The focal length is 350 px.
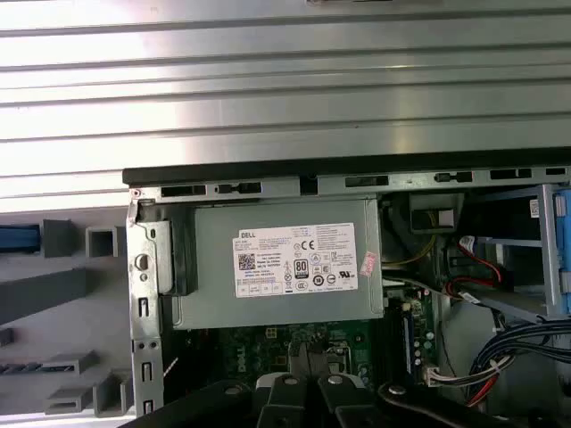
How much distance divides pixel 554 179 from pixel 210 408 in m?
0.240

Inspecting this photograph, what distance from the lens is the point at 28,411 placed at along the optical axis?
36.3 centimetres

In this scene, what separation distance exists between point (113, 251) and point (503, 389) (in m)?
0.427

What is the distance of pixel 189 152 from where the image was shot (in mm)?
382

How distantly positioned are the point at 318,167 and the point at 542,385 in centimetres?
37.3

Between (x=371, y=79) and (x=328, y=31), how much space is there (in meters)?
0.072

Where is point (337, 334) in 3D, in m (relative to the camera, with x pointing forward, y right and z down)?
(0.362, 0.053, 0.120)

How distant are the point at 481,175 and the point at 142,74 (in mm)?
349

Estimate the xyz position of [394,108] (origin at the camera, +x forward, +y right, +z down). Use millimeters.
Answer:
(388, 120, -121)

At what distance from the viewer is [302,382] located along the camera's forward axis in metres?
0.110

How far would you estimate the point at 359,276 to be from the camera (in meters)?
0.223

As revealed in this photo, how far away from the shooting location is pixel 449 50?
1.283ft

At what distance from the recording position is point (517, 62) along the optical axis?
392mm

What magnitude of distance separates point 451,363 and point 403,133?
0.248 metres

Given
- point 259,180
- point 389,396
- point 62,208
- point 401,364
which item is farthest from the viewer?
point 62,208

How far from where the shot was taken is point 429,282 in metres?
0.365

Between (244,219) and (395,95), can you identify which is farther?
(395,95)

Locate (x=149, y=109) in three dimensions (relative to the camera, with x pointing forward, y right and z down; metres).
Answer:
(0.382, -0.148, -0.118)

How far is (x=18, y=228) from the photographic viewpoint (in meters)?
0.310

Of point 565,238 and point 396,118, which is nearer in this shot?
point 565,238

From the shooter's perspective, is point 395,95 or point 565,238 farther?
point 395,95

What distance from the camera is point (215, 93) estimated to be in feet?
1.260

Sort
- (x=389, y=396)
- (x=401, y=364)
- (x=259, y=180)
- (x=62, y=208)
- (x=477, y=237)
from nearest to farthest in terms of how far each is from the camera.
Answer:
1. (x=389, y=396)
2. (x=259, y=180)
3. (x=477, y=237)
4. (x=401, y=364)
5. (x=62, y=208)
